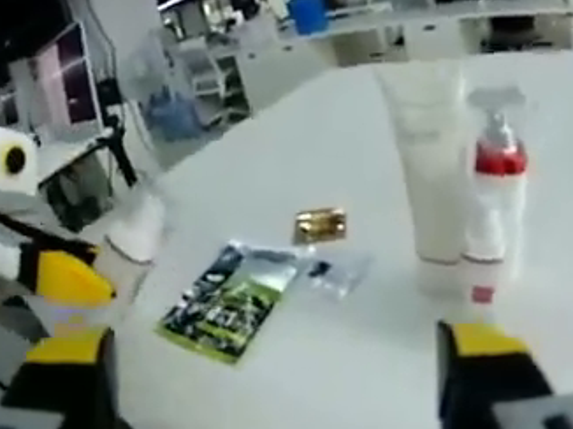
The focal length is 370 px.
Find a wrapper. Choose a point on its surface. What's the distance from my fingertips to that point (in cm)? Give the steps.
Where the fingertips would meet: at (306, 316), depth ≈ 12.8 cm
Wrapper: at (320, 222), depth ≈ 44.5 cm
Forward = object depth - fingertip depth = 44.5 - 12.8 = 31.7 cm
Right of the fingertips ≈ 4.4 cm
Down from the fingertips ≈ 1.3 cm
Distance = √(forward² + right² + down²) = √(31.7² + 4.4² + 1.3²) = 32.0 cm
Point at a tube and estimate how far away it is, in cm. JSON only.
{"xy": [431, 169], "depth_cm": 24.7}
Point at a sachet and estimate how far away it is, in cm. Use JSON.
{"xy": [232, 301], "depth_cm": 35.4}
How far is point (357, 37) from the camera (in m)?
3.422
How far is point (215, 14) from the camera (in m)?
5.391
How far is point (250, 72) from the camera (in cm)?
320.4
